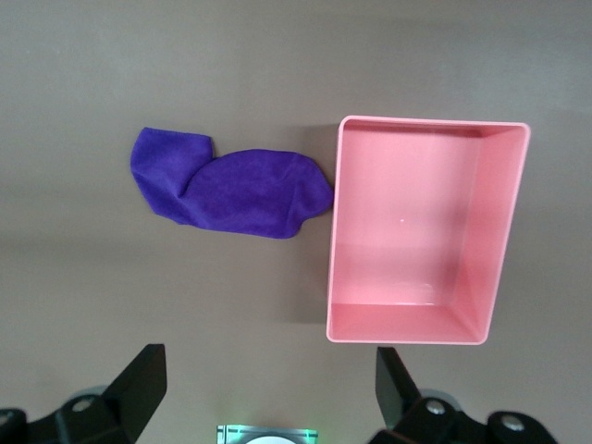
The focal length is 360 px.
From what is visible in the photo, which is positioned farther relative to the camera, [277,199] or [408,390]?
[277,199]

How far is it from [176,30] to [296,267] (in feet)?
1.307

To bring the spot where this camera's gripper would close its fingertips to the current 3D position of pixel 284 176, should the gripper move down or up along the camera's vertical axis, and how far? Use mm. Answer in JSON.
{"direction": "up", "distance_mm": 132}

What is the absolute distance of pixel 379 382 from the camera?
142 mm

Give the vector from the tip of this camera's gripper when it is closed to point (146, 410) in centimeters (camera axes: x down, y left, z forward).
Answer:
(0.9, 4.5, -3.3)

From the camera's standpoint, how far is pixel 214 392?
2.205 feet

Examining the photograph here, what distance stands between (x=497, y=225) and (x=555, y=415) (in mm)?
475

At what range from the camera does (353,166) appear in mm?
555

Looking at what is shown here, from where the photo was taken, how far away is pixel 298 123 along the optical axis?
0.538 m

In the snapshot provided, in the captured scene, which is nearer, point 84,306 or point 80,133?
point 80,133

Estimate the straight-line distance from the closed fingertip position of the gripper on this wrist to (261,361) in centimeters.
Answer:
52.9

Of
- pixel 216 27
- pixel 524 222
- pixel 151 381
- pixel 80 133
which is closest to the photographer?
pixel 151 381

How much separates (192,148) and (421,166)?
350mm

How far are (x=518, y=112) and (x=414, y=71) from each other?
172mm

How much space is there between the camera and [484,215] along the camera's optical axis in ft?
1.750

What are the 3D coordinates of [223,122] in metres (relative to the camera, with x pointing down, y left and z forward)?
(-0.152, 0.112, 0.537)

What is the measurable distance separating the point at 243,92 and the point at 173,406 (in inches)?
23.12

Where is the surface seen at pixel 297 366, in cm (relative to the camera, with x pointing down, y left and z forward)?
(26.4, 0.2, 65.7)

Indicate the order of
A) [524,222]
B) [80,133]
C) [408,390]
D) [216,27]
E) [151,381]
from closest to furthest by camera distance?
[408,390] < [151,381] < [216,27] < [80,133] < [524,222]

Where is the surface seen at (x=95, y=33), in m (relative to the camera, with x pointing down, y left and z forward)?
(-0.268, 0.285, 0.499)

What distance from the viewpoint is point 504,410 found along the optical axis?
0.690m

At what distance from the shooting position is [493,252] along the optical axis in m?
0.511

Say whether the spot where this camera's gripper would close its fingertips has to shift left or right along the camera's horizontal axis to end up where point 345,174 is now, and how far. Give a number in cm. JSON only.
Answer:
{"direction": "right", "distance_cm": 8.4}

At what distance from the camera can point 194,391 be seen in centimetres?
67.1

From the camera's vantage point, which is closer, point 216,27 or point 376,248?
point 216,27

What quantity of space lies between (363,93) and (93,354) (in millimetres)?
646

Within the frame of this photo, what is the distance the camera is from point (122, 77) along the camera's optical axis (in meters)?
0.516
